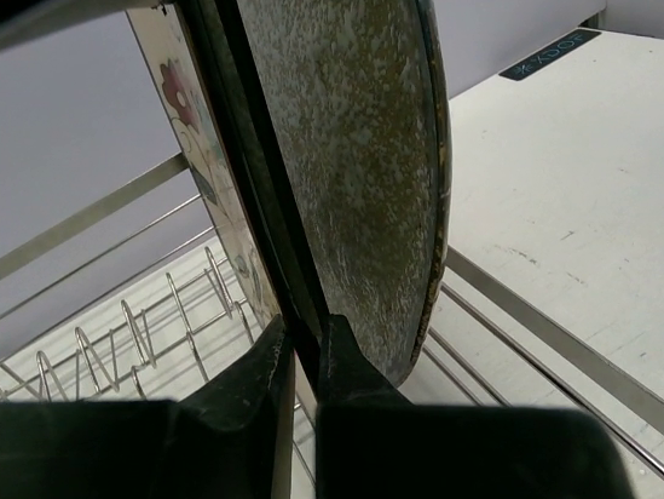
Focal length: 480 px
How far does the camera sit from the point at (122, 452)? 3.2 cm
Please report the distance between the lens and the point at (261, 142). 11.1 cm
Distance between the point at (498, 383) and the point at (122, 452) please 26.0 cm
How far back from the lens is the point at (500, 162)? 40.3 cm
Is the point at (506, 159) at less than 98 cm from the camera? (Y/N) Y
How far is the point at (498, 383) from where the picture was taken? 26.0 cm
